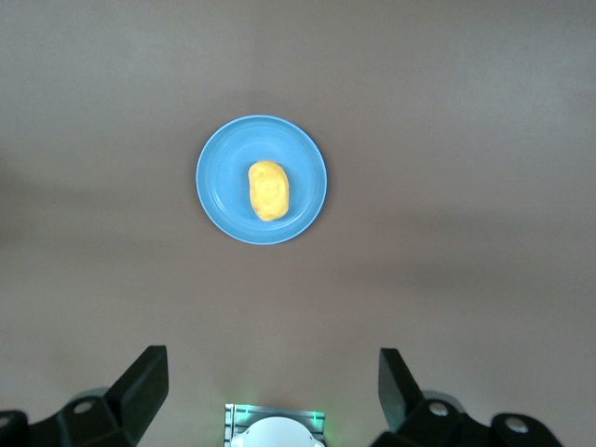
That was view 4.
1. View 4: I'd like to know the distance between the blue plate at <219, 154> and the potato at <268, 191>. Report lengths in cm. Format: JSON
{"answer_cm": 10.2}
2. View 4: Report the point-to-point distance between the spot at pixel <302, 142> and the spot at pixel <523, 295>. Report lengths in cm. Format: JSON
{"answer_cm": 45.9}
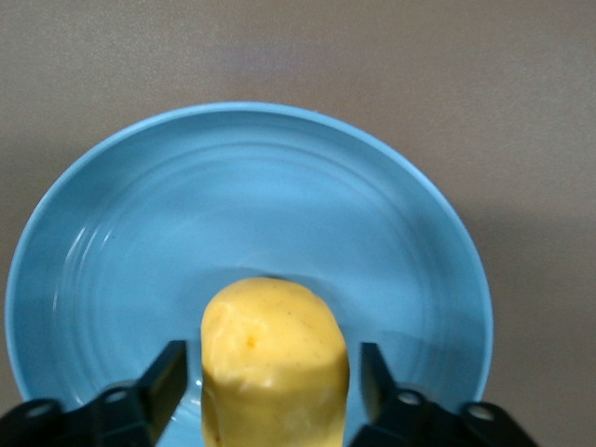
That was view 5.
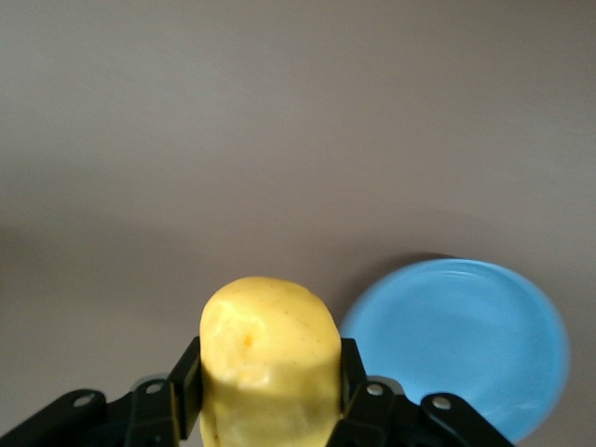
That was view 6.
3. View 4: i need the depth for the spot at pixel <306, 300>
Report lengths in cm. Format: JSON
{"answer_cm": 62.7}
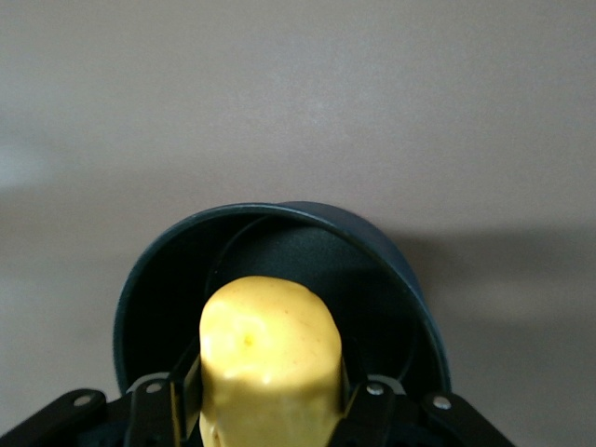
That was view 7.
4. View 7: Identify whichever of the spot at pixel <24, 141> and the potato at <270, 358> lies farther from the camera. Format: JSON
{"answer": "spot at pixel <24, 141>"}
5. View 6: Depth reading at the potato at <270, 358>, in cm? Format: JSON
{"answer_cm": 12.7}
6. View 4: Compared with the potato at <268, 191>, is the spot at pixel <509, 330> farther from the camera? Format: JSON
{"answer": true}
